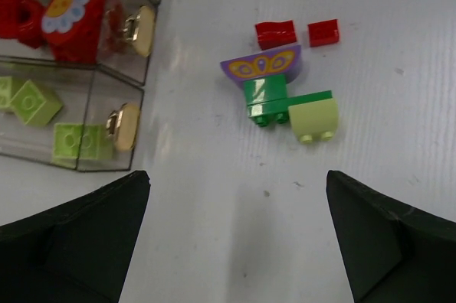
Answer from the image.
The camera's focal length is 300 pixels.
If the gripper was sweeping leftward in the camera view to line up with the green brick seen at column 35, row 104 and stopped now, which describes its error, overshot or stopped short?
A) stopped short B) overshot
A
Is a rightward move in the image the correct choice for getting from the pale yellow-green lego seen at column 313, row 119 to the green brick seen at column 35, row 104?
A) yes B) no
B
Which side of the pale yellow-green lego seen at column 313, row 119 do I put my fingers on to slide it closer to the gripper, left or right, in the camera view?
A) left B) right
B
